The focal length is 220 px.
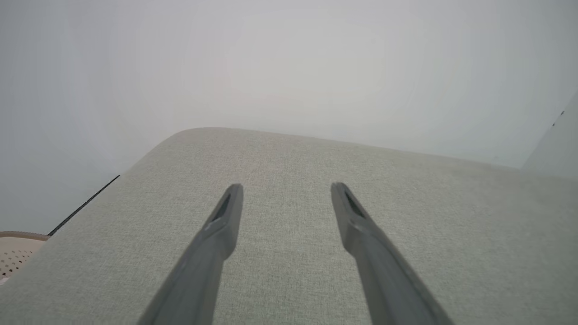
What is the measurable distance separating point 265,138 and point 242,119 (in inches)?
8.10

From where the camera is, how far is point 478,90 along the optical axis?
56.7 cm

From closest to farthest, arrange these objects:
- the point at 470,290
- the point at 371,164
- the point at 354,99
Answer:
the point at 470,290 → the point at 371,164 → the point at 354,99

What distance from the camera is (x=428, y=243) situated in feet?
0.806

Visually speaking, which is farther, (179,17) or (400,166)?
(179,17)

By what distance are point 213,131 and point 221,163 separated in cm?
15.0

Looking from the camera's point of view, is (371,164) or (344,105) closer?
(371,164)

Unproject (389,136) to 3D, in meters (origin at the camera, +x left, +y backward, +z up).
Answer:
(-0.304, -0.644, 0.050)

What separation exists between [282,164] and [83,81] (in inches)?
25.16

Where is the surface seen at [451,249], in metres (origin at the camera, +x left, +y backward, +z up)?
(-0.189, -0.241, -0.110)

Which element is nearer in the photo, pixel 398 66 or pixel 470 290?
pixel 470 290

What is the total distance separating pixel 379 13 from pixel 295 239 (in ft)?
1.732

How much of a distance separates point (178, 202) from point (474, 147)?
809 mm

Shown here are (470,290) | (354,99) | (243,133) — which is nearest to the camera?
(470,290)

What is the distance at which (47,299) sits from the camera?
17.6 cm

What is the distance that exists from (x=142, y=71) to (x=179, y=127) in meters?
0.173

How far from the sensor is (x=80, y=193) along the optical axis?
0.695 meters

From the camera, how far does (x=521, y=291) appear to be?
0.205m

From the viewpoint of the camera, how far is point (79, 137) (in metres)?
0.639

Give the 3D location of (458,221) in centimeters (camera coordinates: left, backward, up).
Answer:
(-22.6, -27.8, -9.1)

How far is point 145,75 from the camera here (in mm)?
585

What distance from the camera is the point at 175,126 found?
0.657 metres

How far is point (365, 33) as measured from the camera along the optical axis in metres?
0.517
